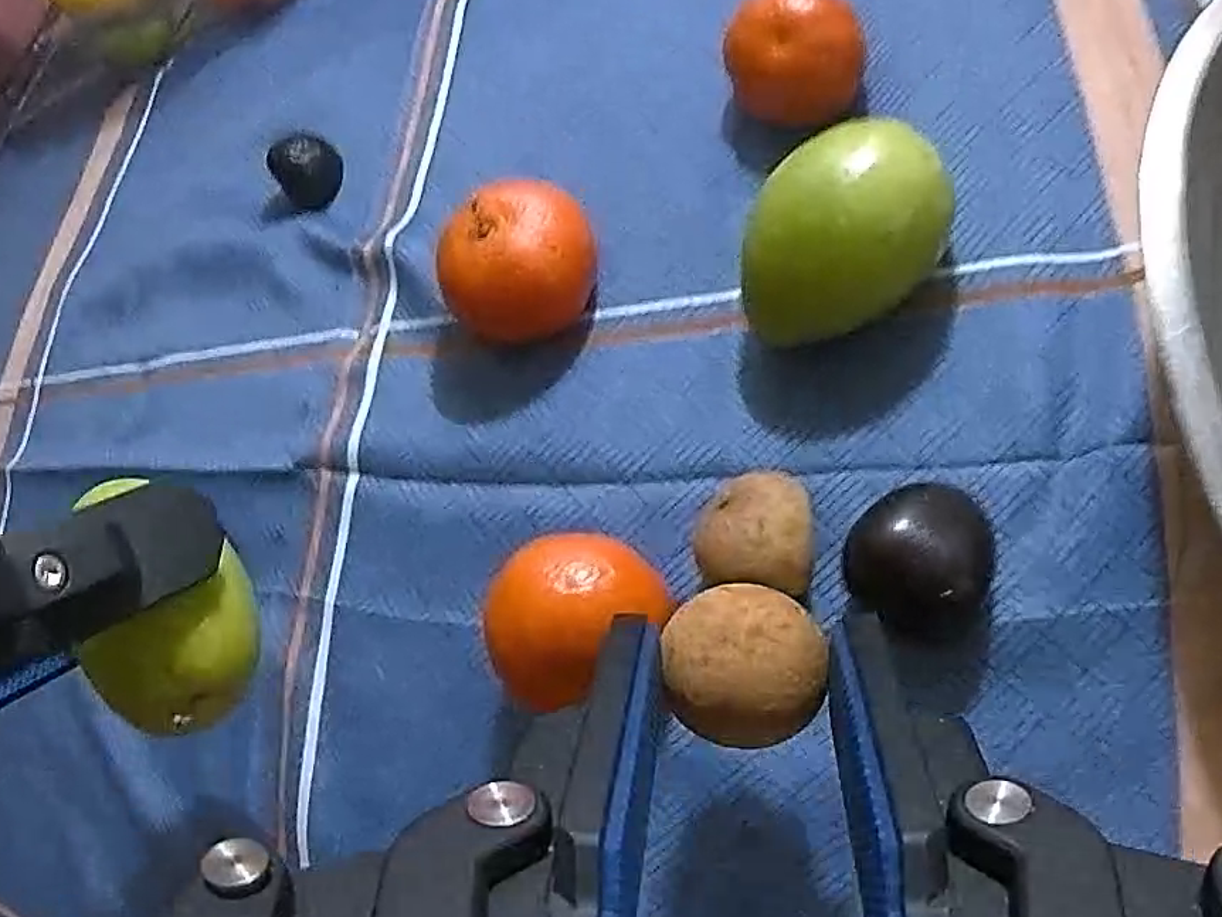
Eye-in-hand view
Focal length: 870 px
Rotate the picture so its right edge becomes the top. Is the green mango at x=852, y=220 now below or above the smaller green fruit at x=167, y=668? Answer: above
Scanning the photo from the right edge inward, does the smaller green fruit at x=167, y=668 show up later than the green mango at x=852, y=220? Answer: yes
If a loop walks image rows from top to bottom, which of the green mango at x=852, y=220 or the smaller green fruit at x=167, y=668 does it hit first? Answer: the green mango
